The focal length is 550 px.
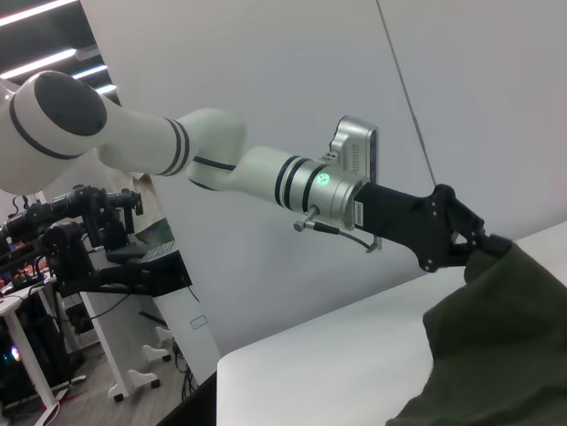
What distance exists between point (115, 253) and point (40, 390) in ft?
6.774

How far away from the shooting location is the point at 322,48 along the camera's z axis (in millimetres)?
816

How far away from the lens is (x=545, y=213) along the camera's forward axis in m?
0.876

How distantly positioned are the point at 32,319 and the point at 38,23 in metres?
2.027

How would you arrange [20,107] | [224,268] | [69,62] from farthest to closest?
[69,62] → [224,268] → [20,107]

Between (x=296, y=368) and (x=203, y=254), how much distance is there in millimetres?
243

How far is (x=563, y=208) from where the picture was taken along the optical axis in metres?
0.878

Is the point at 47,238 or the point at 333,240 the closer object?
the point at 333,240

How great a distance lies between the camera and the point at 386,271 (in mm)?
857

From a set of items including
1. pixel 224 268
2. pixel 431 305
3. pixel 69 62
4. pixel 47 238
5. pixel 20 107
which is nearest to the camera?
pixel 20 107

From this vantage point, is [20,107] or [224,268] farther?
[224,268]

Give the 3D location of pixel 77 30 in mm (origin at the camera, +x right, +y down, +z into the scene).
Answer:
(-1542, -1364, 4216)

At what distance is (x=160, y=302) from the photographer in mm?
1692

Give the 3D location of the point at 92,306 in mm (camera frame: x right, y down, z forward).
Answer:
(-1065, 524, 3126)

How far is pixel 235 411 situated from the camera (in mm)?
607

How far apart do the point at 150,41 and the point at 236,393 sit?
1.618ft

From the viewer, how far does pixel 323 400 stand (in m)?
0.559

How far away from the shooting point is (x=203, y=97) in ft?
2.635

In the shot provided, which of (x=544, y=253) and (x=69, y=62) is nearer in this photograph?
(x=544, y=253)

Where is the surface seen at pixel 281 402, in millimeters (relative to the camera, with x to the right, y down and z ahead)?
(-2, 201, 587)

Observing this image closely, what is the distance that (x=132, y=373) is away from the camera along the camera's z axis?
3171 mm

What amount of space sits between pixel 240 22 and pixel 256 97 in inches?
4.21

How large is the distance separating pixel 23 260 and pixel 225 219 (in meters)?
0.953
